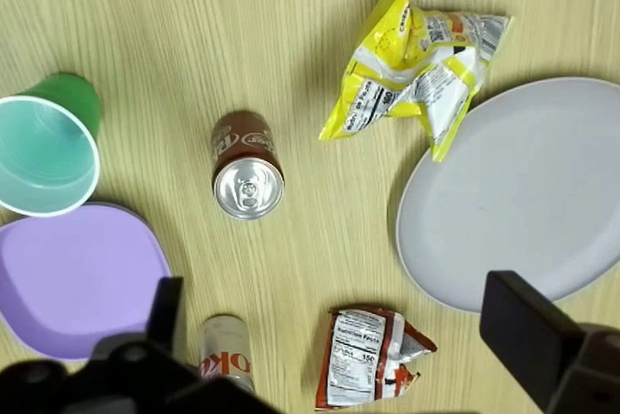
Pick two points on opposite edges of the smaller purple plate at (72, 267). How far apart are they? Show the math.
Physical size ≈ 18.9 cm
Edge pixels: (0, 315), (155, 236)
Size in the image = sqrt((155 - 0)^2 + (315 - 236)^2) = 174 px
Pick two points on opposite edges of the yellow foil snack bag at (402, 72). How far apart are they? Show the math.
Physical size ≈ 10.1 cm
Edge pixels: (353, 52), (469, 101)
Size in the image = sqrt((469 - 353)^2 + (101 - 52)^2) = 126 px
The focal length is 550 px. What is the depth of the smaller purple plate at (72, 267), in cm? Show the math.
Depth = focal length * physical size / size in the image = 550 * 18.9 / 174 = 59.7 cm
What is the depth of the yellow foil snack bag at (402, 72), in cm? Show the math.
Depth = focal length * physical size / size in the image = 550 * 10.1 / 126 = 44.1 cm
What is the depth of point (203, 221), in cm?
55.2
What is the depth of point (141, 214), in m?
0.55
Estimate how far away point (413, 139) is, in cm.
51.3
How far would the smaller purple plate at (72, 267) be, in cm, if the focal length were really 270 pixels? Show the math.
Depth = focal length * physical size / size in the image = 270 * 18.9 / 174 = 29.3 cm
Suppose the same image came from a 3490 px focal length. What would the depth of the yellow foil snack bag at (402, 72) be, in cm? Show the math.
Depth = focal length * physical size / size in the image = 3490 * 10.1 / 126 = 279.8 cm
